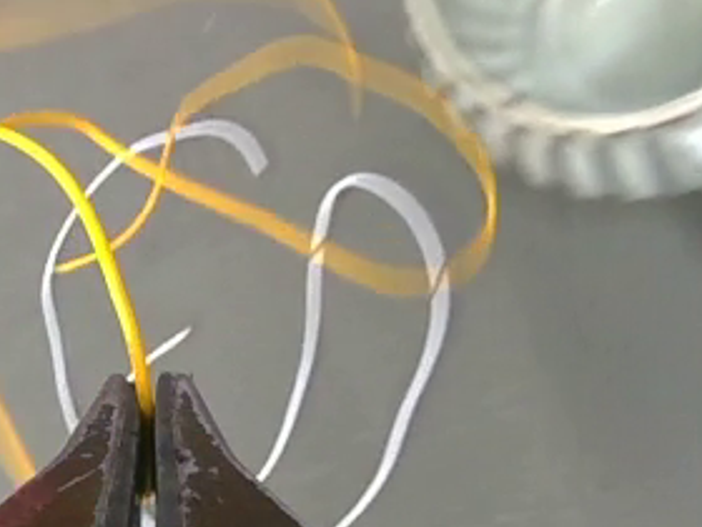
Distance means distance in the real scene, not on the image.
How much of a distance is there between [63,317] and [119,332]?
0.03m

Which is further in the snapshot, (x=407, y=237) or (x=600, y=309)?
(x=407, y=237)

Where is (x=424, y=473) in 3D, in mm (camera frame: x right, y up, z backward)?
(21, -61, -297)

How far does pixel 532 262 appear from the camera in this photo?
29.2cm

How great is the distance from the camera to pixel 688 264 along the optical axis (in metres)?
0.28

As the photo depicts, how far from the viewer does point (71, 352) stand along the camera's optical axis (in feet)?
1.14

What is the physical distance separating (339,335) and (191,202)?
0.07 meters

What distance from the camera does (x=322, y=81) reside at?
322 mm

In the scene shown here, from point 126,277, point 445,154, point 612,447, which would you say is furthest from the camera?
point 126,277

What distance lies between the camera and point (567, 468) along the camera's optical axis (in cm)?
28.3

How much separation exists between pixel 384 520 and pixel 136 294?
11.4 centimetres

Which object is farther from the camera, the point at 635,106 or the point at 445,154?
the point at 445,154

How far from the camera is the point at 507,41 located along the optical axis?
288 mm

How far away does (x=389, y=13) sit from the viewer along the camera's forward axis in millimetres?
315

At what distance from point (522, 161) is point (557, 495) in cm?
9.8

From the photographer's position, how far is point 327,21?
0.32 metres

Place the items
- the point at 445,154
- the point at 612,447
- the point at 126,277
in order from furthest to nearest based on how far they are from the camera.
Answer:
the point at 126,277, the point at 445,154, the point at 612,447

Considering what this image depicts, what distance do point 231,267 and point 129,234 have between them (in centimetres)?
4.4

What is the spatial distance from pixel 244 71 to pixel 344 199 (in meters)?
0.06

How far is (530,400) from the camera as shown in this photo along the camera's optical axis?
28.9 cm

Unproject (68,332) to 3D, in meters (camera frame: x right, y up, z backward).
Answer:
(-0.103, -0.025, -0.349)

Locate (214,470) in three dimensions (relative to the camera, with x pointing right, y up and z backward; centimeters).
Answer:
(-1.4, -2.2, -10.3)

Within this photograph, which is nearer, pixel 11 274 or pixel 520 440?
pixel 520 440
